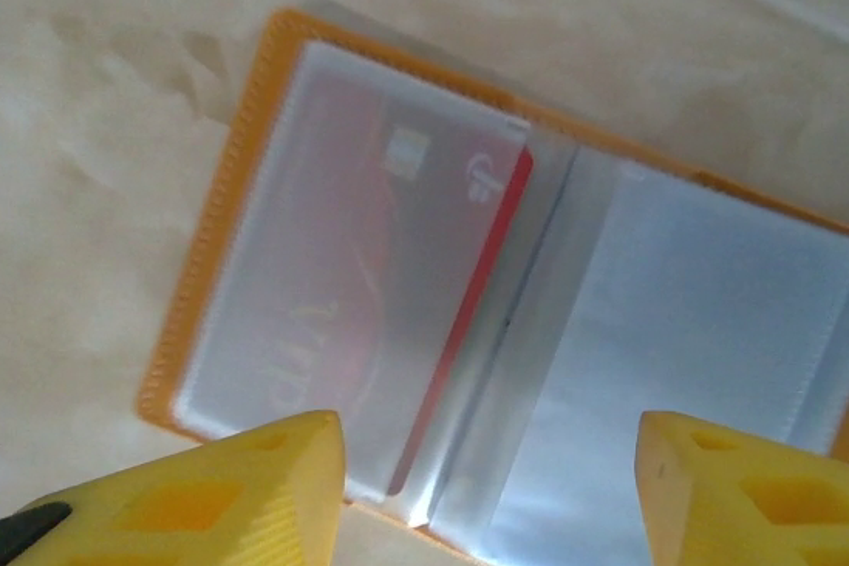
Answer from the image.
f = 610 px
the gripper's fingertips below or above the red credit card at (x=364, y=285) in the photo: below
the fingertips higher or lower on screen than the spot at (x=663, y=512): higher
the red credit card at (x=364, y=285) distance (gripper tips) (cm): 5.5
